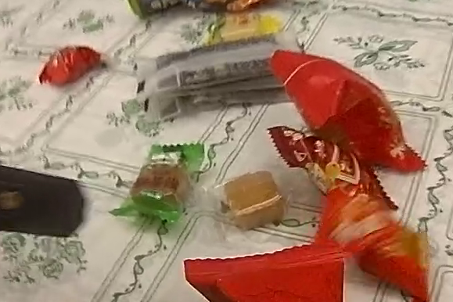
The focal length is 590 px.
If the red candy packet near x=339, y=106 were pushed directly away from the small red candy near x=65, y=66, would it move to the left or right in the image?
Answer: Right.
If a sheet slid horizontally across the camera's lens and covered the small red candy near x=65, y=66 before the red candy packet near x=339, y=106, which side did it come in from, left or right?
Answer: Left.
